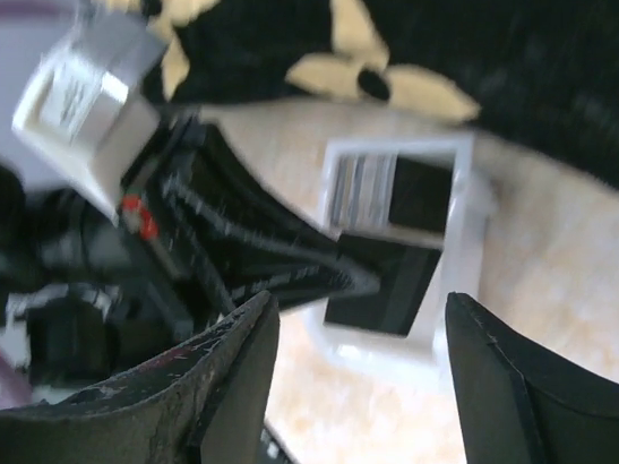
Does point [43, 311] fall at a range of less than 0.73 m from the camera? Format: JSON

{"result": true}

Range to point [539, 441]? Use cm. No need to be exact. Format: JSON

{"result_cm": 7}

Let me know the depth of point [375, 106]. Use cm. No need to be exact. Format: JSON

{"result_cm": 46}

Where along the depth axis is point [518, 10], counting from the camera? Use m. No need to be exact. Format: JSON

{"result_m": 0.23}

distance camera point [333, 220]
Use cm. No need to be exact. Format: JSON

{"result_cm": 37}

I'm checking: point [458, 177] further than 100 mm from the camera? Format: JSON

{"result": true}

